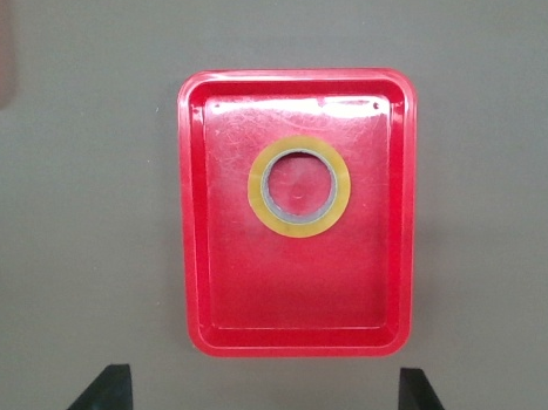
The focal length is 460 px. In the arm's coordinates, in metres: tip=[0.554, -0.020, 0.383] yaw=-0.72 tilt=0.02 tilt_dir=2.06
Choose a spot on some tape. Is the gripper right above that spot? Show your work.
Tape: pixel (288, 224)
Going straight down, the gripper lands at: (293, 235)
Offset right in the picture ≈ -0.006 m
Offset up in the picture ≈ 0.012 m
Picture right, in the arm's axes = (cos(yaw), sin(yaw)) = (cos(-0.72), sin(-0.72)) = (0.752, -0.659)
Picture up, in the arm's axes = (-sin(yaw), cos(yaw)) = (0.659, 0.752)
Move = offset right · picture right + offset up · picture up = -0.006 · (0.752, -0.659) + 0.012 · (0.659, 0.752) = (0.003, 0.013) m
Target = tip + move = (0.554, -0.020) + (0.003, 0.013) = (0.557, -0.007) m
Distance to move = √(0.003² + 0.013²) = 0.013 m
Lined up (within 0.02 m)? 0.013 < 0.02, so yes
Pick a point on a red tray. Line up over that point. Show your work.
Red tray: pixel (298, 159)
Going straight down, the gripper lands at: (293, 235)
Offset right in the picture ≈ 0.005 m
Offset up in the picture ≈ 0.082 m
Picture right, in the arm's axes = (cos(yaw), sin(yaw)) = (cos(-0.72), sin(-0.72)) = (0.752, -0.659)
Picture up, in the arm's axes = (-sin(yaw), cos(yaw)) = (0.659, 0.752)
Move = offset right · picture right + offset up · picture up = 0.005 · (0.752, -0.659) + 0.082 · (0.659, 0.752) = (0.058, 0.058) m
Target = tip + move = (0.554, -0.020) + (0.058, 0.058) = (0.612, 0.038) m
Distance to move = √(0.058² + 0.058²) = 0.082 m
Lined up before moving (within 0.02 m)? 0.082 ≥ 0.02, so no
